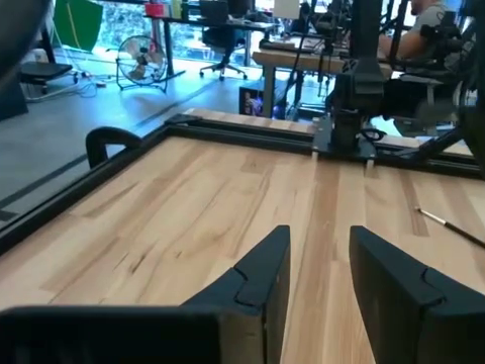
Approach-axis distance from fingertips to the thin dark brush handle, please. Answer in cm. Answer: ~32.8 cm
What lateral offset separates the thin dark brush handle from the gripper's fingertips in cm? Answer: 21.8 cm to the right
